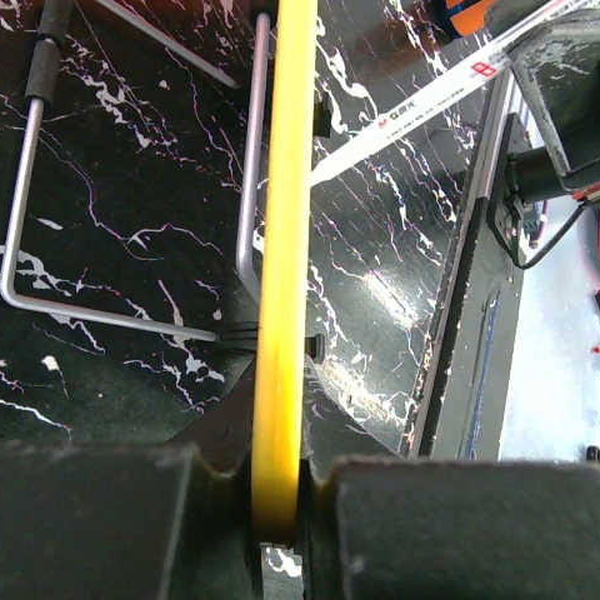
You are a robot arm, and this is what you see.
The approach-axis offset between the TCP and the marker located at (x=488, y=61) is 3 inches.
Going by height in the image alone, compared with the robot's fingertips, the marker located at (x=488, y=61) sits higher.
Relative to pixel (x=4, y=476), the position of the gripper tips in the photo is higher.
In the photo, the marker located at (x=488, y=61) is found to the right of the gripper.
